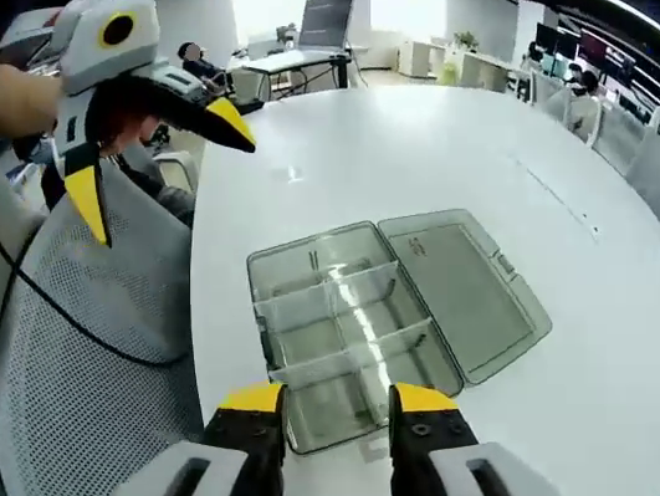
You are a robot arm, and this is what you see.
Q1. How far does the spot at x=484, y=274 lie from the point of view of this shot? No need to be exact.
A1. roughly 221mm

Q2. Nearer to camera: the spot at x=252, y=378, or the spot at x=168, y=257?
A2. the spot at x=252, y=378

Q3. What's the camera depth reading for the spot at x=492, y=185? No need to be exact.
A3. roughly 345mm

